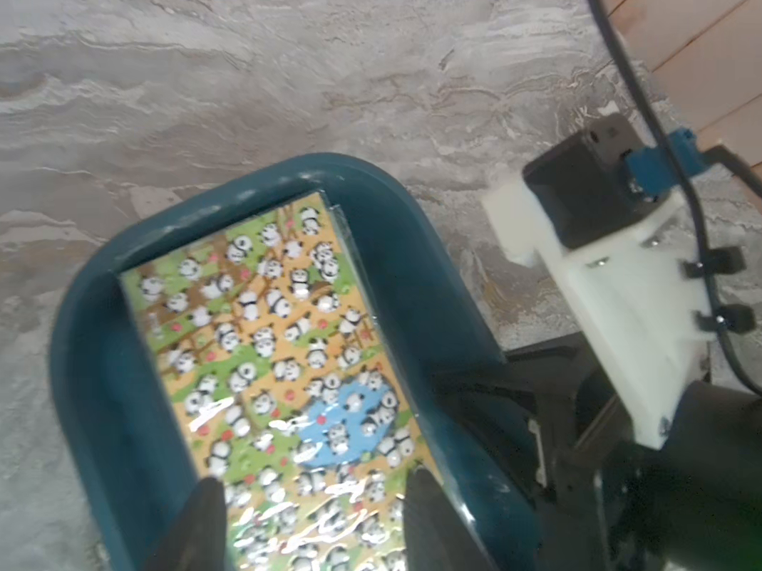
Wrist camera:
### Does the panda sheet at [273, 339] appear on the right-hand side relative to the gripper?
no

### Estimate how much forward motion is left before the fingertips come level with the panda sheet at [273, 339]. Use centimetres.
~10.0 centimetres

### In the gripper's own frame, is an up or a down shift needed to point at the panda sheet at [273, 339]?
down

